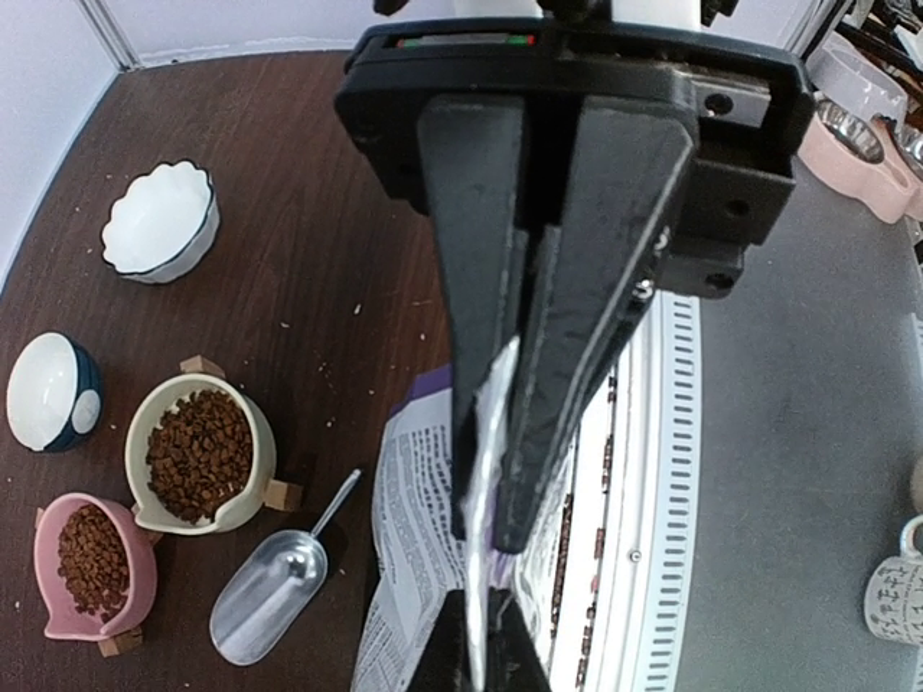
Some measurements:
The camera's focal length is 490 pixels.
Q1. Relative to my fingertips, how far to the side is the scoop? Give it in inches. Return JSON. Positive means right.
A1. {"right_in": -6.0}

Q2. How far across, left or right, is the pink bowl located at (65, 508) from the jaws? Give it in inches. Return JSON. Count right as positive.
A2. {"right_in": -14.4}

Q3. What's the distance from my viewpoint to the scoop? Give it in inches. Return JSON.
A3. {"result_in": 12.9}

